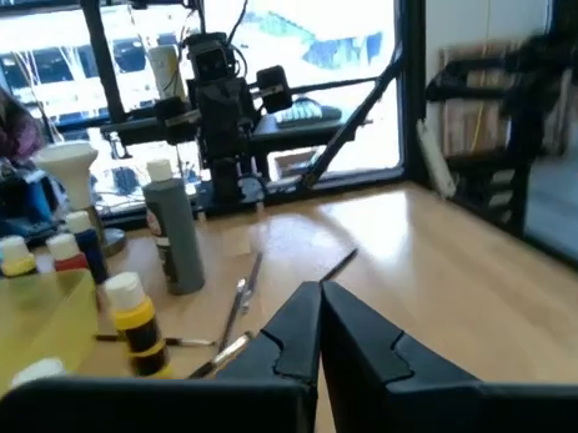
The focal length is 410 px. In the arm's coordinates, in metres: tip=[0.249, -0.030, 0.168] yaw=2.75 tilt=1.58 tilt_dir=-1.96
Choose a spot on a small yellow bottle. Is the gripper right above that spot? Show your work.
Small yellow bottle: at (136, 326)
Going straight down, the gripper lands: below the image
Offset right in the image ~ -0.138 m
Offset up in the image ~ 0.185 m
Image right, in the arm's axes = (cos(yaw), sin(yaw)) = (cos(2.75), sin(2.75)) = (-0.924, 0.382)
Image up, in the arm's axes = (-sin(yaw), cos(yaw)) = (-0.382, -0.924)
Move = offset right * image right + offset up * image up = -0.138 * (-0.924, 0.382) + 0.185 * (-0.382, -0.924) = (0.057, -0.224) m
Target = tip + move = (0.249, -0.030) + (0.057, -0.224) = (0.306, -0.254) m
Length of the move = sqrt(0.057**2 + (-0.224)**2) = 0.231 m
Lined up (within 0.02 m)? 0.231 >= 0.02, so no
